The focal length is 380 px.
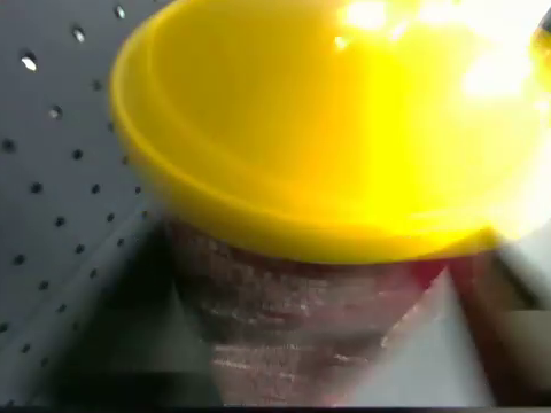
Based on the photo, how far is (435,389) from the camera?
213 millimetres

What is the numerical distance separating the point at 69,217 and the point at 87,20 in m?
0.094

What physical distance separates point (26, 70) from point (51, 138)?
3.0 cm

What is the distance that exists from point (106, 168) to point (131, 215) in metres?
0.041

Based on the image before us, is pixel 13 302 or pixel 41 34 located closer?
pixel 41 34

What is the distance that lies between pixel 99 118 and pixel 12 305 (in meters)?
0.099

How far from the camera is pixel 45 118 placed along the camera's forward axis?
0.164m

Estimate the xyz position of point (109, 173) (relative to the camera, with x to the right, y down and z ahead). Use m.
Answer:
(-0.092, -0.018, 0.209)

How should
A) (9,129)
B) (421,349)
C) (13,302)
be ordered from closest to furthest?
(9,129), (13,302), (421,349)

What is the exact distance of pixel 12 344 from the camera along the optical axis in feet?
0.608

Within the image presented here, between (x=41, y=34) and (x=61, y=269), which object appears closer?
(x=41, y=34)

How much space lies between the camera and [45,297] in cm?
19.4

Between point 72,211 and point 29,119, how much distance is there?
0.053 m

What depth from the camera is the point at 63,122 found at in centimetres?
17.2

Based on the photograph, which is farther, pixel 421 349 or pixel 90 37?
pixel 421 349

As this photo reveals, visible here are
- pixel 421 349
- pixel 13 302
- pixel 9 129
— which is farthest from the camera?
pixel 421 349

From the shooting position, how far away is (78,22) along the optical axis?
6.43 inches

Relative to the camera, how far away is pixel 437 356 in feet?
0.742

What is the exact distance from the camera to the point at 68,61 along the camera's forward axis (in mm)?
165

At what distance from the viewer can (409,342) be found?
234 millimetres

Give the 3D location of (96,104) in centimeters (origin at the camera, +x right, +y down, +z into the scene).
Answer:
(-8.8, -5.0, 18.7)

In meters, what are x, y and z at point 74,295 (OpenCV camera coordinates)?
(-0.115, 0.051, 0.214)
